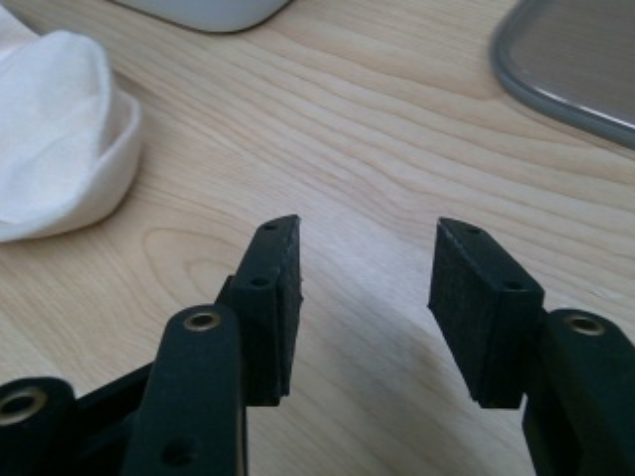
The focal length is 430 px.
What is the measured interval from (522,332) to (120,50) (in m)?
0.214

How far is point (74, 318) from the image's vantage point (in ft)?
0.439

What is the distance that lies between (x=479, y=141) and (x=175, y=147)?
0.114 metres

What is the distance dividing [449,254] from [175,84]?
153 mm

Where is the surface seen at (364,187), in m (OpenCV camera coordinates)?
(0.016, -0.017, 0.148)

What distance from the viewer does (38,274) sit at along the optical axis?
0.473ft

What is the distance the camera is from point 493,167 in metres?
0.147

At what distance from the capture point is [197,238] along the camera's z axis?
5.68 inches

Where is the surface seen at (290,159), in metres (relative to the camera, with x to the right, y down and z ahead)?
(-0.010, -0.029, 0.158)

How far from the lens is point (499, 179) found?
0.471ft

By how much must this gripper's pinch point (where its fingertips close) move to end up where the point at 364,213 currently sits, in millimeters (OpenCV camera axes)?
(3, -15, 30)

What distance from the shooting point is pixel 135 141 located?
153 mm

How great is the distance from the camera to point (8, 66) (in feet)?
0.577

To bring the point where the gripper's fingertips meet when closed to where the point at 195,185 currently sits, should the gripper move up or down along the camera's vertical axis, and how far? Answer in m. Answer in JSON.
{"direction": "up", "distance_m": 0.025}

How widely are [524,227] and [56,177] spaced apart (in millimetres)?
156

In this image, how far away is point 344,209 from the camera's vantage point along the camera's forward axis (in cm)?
14.4

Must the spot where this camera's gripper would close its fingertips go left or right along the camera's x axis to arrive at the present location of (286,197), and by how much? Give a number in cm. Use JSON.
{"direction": "left", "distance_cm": 2.3}

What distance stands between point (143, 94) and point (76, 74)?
0.091 feet

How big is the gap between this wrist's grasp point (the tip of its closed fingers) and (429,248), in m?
0.030

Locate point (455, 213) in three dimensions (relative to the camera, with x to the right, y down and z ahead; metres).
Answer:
(0.045, -0.008, 0.139)

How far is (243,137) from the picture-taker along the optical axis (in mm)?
167

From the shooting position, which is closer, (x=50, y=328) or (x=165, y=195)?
(x=50, y=328)

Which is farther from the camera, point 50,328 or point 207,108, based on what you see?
point 207,108

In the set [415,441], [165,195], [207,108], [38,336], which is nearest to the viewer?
[415,441]

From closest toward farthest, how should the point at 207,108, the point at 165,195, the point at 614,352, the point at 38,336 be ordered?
1. the point at 614,352
2. the point at 38,336
3. the point at 165,195
4. the point at 207,108

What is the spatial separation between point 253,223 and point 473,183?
7.5 cm
